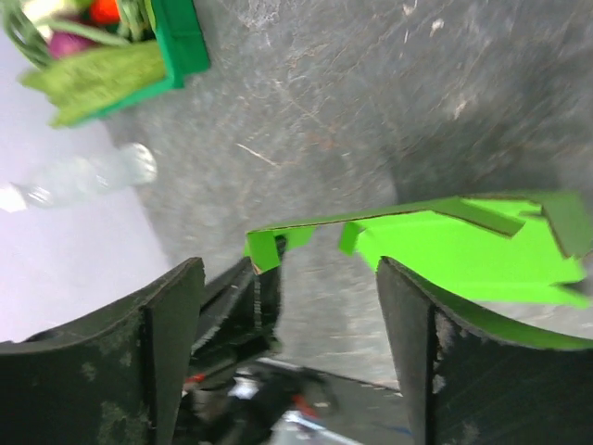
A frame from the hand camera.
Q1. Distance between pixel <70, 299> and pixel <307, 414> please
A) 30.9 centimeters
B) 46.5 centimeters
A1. B

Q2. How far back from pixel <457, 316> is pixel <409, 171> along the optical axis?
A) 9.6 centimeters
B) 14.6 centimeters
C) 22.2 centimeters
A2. C

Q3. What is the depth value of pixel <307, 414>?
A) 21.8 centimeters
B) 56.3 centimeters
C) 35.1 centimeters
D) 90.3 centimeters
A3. B

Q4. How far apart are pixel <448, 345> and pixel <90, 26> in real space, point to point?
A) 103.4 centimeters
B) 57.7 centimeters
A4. B

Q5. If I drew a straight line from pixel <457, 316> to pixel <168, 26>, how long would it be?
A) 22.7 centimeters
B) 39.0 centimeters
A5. B

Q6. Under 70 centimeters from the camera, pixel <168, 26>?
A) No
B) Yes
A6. B

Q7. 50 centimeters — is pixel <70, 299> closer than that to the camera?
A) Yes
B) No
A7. B

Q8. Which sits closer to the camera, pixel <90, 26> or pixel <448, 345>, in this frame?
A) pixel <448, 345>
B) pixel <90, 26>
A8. A

